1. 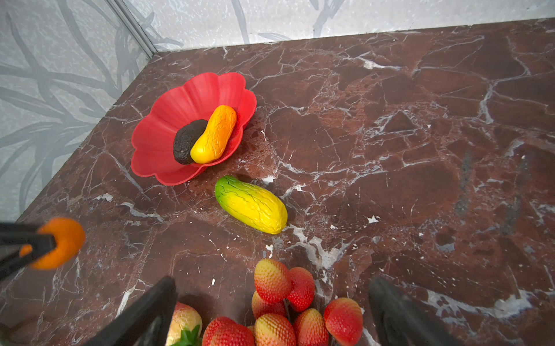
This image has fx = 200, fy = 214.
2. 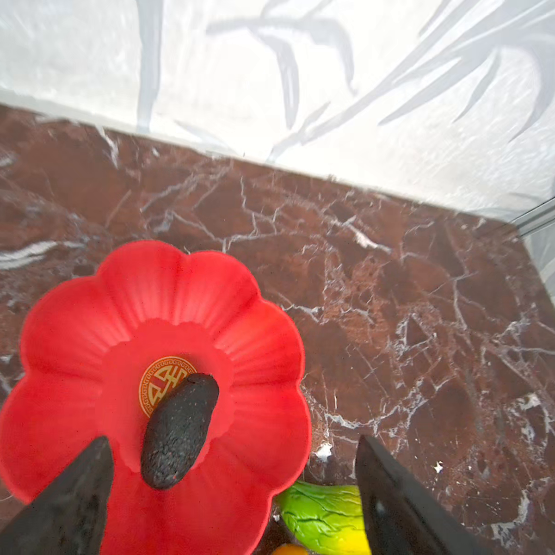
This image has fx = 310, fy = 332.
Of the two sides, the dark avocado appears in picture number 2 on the left.
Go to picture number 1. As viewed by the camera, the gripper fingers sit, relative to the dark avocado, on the right.
